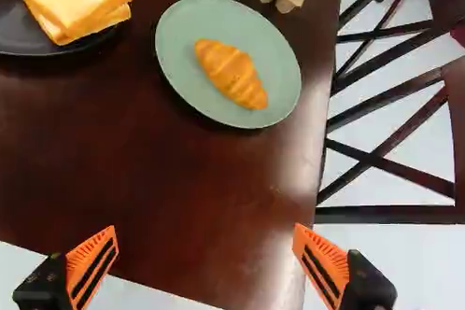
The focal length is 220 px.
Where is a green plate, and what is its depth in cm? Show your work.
Position in the image: (176, 44)
Edge pixels: (165, 11), (290, 112)
Size in pixels = sqrt((290 - 165)^2 + (112 - 11)^2) = 161 px
Physical size: about 25.2 cm
Depth = focal length * physical size / size in pixels = 220 * 25.2 / 161 = 34.4 cm
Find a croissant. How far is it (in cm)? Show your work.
Position in the image: (232, 74)
Edge pixels: (211, 39), (254, 109)
Size in pixels = sqrt((254 - 211)^2 + (109 - 39)^2) = 82 px
Physical size: about 12.2 cm
Depth = focal length * physical size / size in pixels = 220 * 12.2 / 82 = 32.7 cm
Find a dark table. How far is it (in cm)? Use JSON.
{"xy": [168, 189], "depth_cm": 28.6}
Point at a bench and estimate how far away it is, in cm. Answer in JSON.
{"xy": [149, 161], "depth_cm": 28.9}
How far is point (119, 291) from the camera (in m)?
0.859
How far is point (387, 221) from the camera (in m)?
0.442
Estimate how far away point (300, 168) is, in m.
0.361
